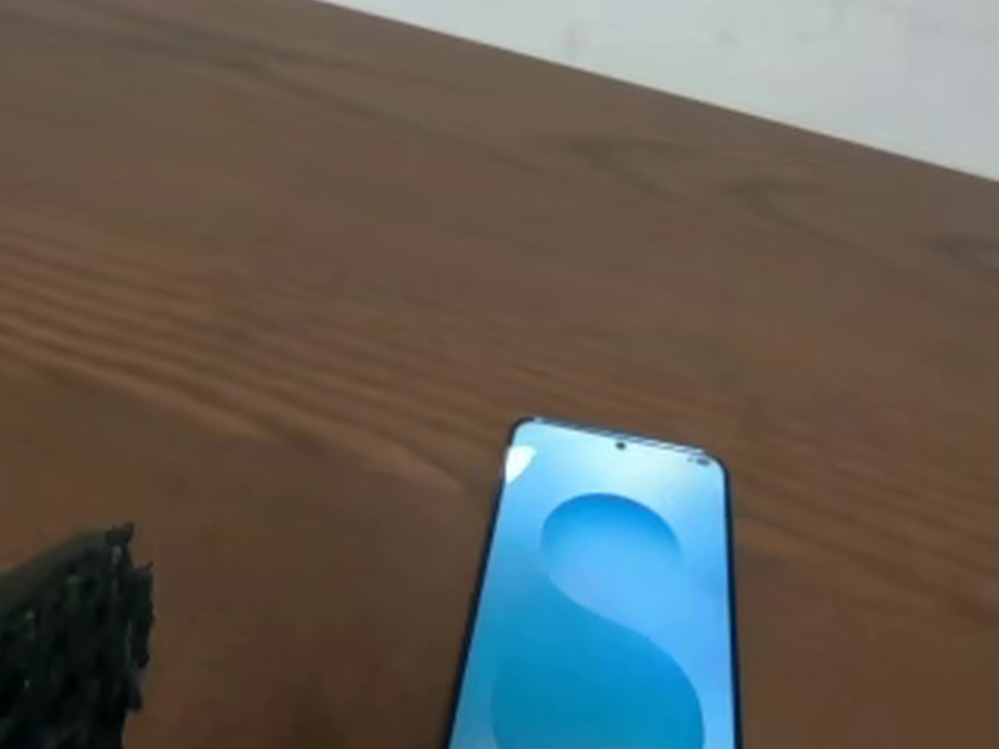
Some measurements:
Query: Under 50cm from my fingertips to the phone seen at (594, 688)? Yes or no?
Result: Yes.
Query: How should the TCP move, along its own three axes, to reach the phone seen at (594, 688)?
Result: Left by 0.3cm, down by 15.0cm, forward by 11.3cm.
